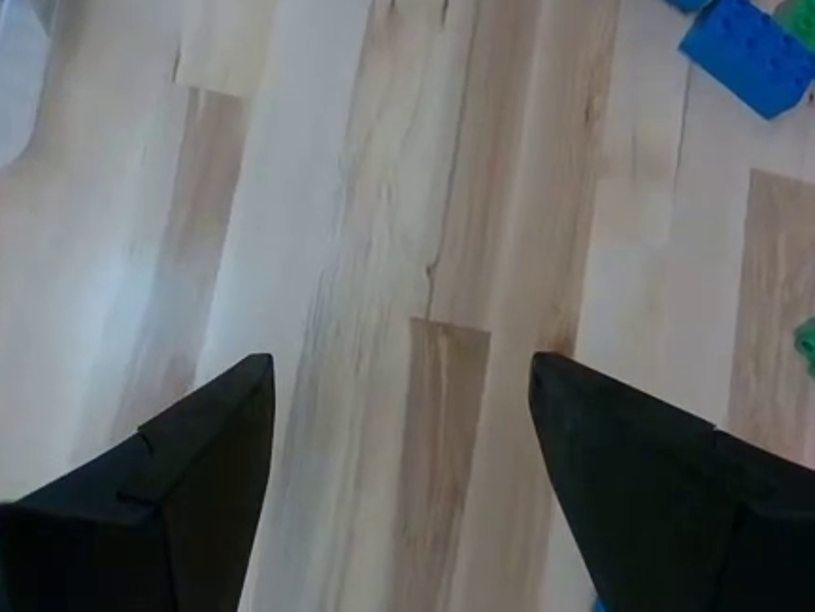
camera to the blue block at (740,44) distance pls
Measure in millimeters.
309 mm

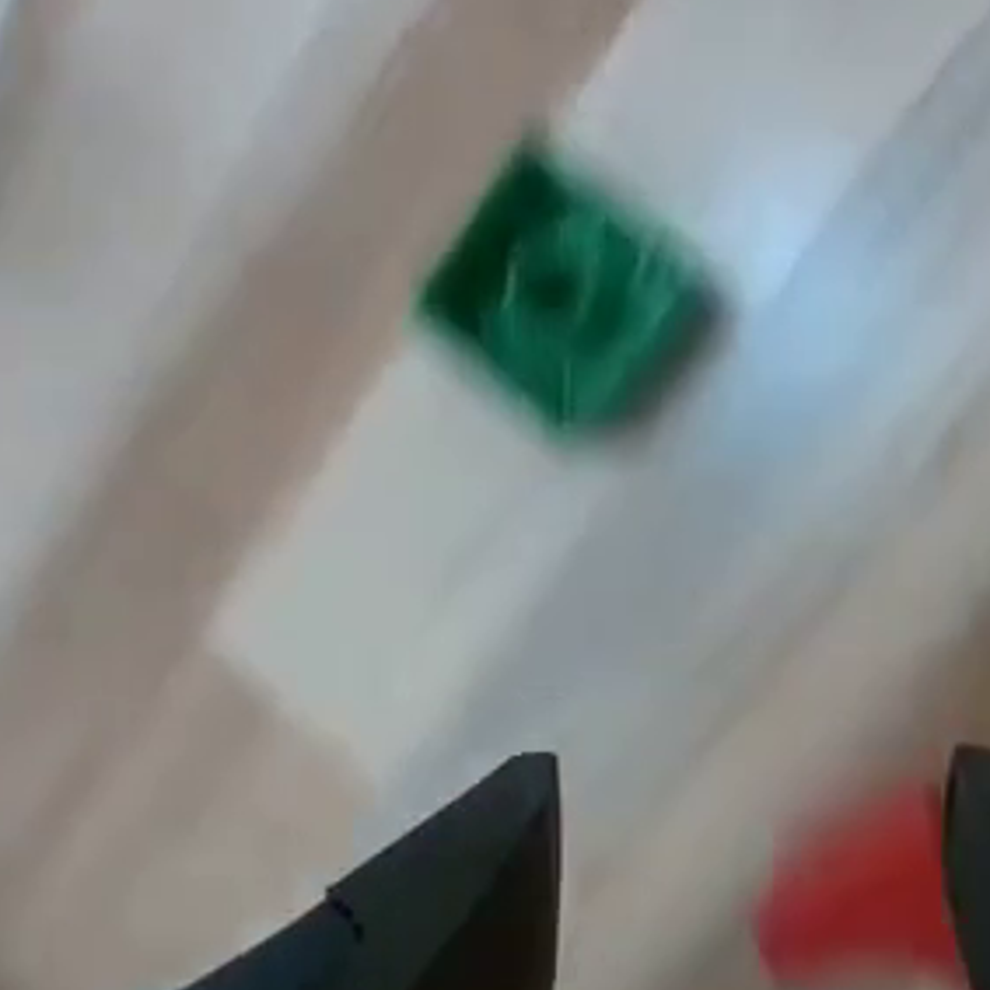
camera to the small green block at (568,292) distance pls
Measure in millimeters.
157 mm

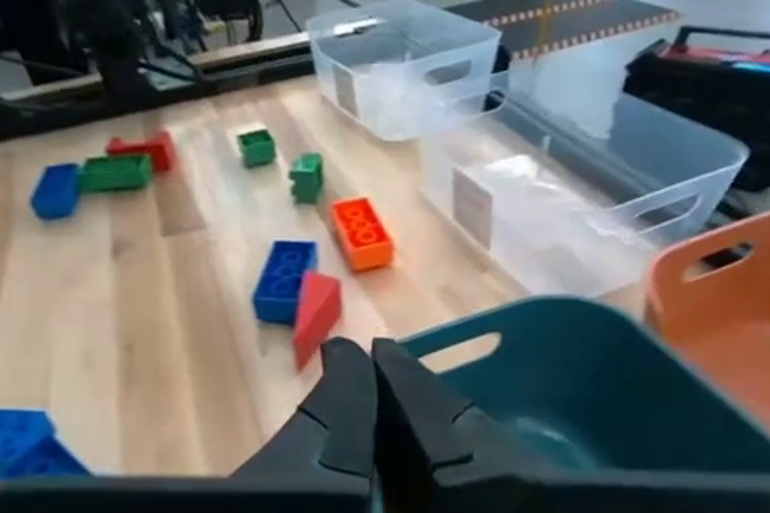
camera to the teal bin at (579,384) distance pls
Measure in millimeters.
270 mm

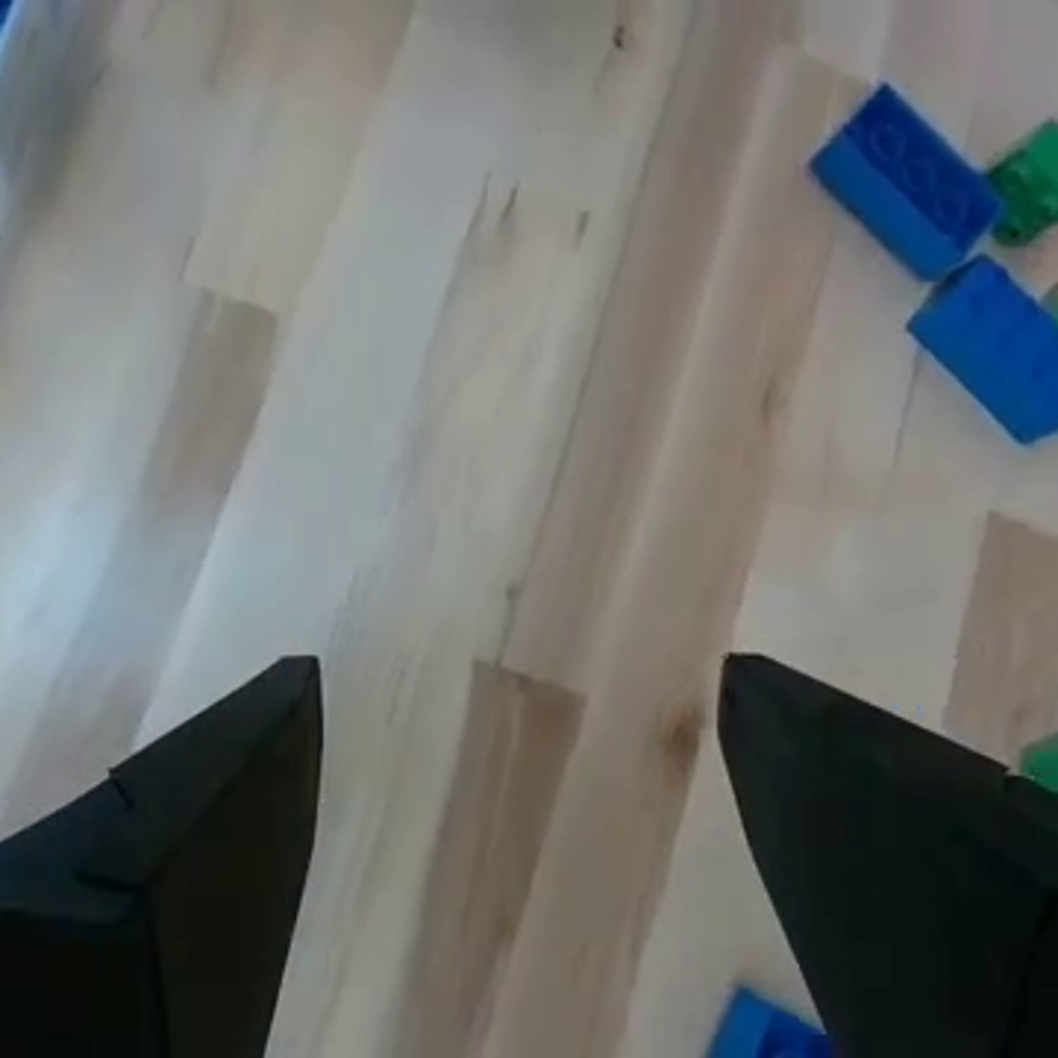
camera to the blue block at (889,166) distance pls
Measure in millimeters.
340 mm

